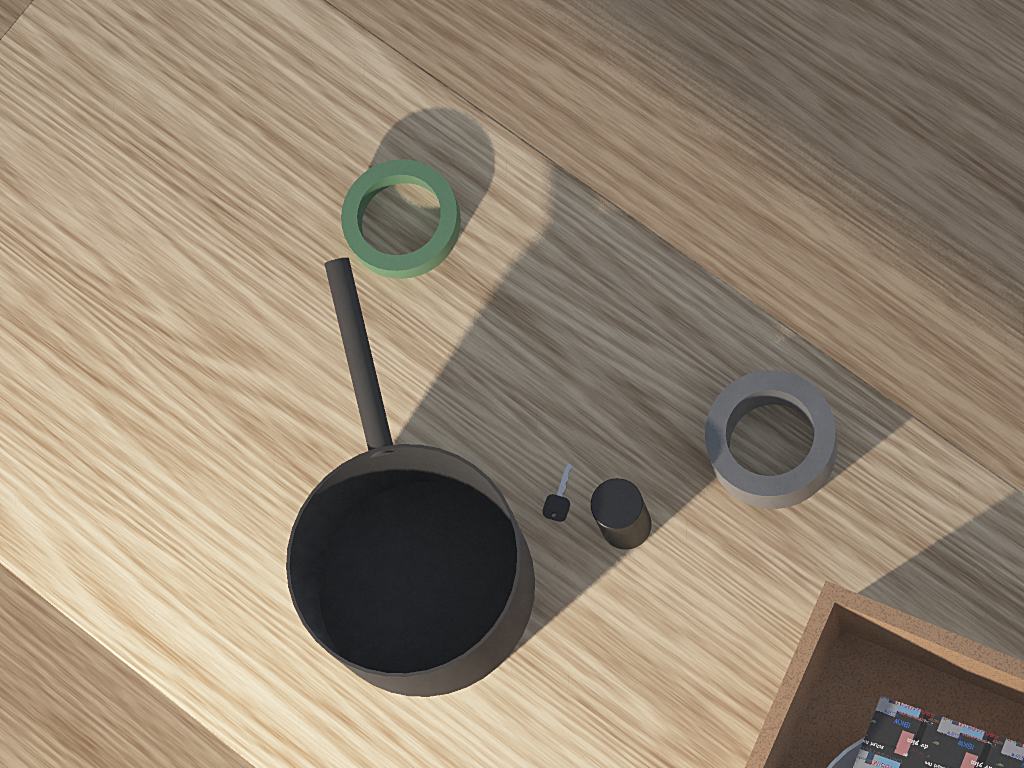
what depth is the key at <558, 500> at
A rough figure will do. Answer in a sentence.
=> The range from the camera to the key at <558, 500> is 2.8m.
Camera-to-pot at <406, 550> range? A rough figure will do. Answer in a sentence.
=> In camera coordinates, the pot at <406, 550> has a depth of 2.8m.
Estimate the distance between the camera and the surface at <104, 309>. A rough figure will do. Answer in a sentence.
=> Along the camera's viewing axis, the surface at <104, 309> is 2.9m out.
